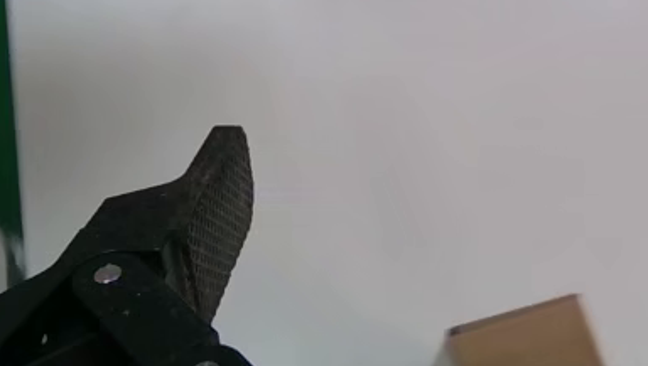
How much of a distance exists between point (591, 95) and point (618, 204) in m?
0.09

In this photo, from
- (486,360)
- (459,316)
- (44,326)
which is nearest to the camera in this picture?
(44,326)

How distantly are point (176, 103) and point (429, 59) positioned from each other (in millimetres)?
192

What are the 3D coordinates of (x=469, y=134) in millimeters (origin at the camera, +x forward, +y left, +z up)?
(531, -107, 36)

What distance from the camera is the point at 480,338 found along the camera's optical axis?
9.67 inches

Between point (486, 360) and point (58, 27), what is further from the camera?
point (58, 27)

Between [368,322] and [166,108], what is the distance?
0.721 ft

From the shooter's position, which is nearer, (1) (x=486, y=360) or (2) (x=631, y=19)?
(1) (x=486, y=360)

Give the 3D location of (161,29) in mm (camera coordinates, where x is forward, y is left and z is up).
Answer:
(593, 125, 121)

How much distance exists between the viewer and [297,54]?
57.0 cm

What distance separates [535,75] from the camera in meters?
0.54

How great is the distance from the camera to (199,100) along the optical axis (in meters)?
0.57

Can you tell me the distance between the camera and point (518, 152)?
1.713 ft

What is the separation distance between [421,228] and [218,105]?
17.8 centimetres

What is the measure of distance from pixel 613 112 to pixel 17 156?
44.2 cm

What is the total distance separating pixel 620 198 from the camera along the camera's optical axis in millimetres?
504

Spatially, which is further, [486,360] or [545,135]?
[545,135]

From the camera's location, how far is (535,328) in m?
0.24

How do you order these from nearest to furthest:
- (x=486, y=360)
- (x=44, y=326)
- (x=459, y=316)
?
(x=44, y=326) → (x=486, y=360) → (x=459, y=316)

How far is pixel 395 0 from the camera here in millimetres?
576

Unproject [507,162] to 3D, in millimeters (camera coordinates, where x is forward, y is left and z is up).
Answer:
(521, -132, 14)

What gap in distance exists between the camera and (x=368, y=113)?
0.55 meters

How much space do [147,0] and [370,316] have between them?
0.31m
